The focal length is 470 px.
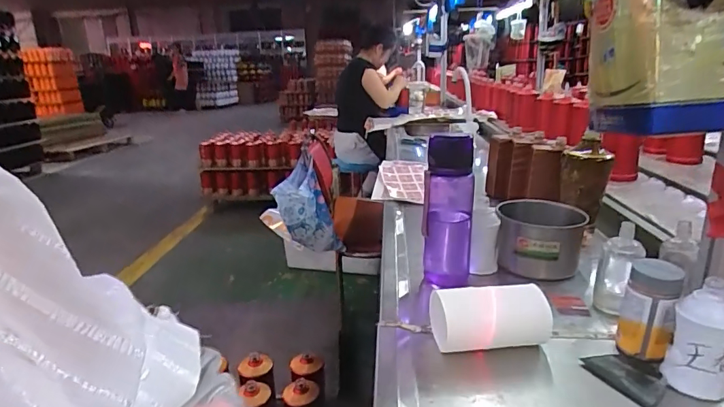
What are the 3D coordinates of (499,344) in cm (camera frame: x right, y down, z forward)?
(16.3, 16.7, 55.2)

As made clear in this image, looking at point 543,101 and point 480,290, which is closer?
point 480,290

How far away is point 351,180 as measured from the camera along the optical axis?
2.914 metres

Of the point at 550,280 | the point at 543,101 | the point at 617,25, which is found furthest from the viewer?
the point at 543,101

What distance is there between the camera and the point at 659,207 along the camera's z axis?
1048mm

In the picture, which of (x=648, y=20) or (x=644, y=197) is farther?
(x=644, y=197)

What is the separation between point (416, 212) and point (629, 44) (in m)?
0.693

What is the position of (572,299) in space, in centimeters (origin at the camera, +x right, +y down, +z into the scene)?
(29.9, 13.6, 66.4)

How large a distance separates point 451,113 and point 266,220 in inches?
46.53

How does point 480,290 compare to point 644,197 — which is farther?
point 644,197

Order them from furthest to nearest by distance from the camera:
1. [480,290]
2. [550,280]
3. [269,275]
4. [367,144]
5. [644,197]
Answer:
[367,144], [269,275], [644,197], [550,280], [480,290]

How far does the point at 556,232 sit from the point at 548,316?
0.193 meters

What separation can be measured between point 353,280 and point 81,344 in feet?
6.792

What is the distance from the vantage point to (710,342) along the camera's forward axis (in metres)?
0.463

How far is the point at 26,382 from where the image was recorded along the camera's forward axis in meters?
0.203

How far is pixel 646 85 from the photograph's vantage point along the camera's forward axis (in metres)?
0.427

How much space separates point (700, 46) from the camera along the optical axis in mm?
415

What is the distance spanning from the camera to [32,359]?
0.207 metres

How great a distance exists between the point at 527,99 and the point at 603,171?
1.162 metres

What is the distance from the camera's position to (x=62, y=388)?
21.7 cm

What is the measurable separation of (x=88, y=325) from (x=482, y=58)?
6.737 ft

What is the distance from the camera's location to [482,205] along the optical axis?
0.731m

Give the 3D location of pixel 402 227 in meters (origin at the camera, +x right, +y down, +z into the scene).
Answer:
(0.099, 0.059, 1.141)
